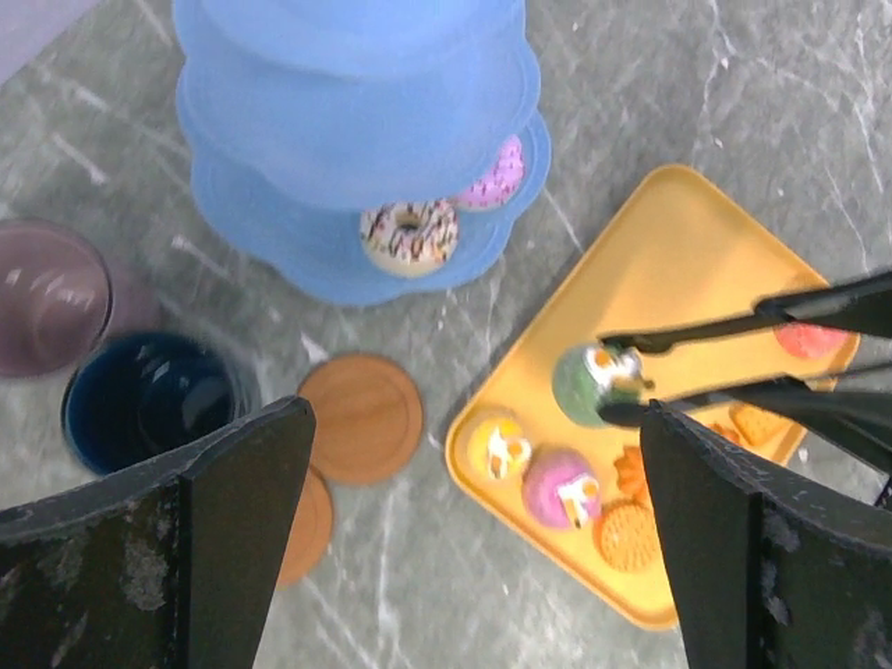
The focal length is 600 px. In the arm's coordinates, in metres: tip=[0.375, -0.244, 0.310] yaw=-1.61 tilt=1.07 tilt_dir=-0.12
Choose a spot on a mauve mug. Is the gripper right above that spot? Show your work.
Mauve mug: pixel (32, 298)
Spot straight below the gripper: (428, 434)
Gap right in the picture: about -0.249 m
Gap up in the picture: about 0.078 m
Picture right, in the arm's axes = (cos(yaw), sin(yaw)) = (cos(-1.61), sin(-1.61)) = (-0.039, -0.999)
Picture up, in the arm's axes = (-sin(yaw), cos(yaw)) = (0.999, -0.039)
Move = gap right * picture right + gap up * picture up = -0.249 * (-0.039, -0.999) + 0.078 * (0.999, -0.039) = (0.088, 0.246) m
Target = tip + move = (0.375, -0.244) + (0.088, 0.246) = (0.463, 0.002) m
Length of the move = sqrt(0.088^2 + 0.246^2) = 0.261 m
Lined up (within 0.02 m)? 0.261 >= 0.02, so no
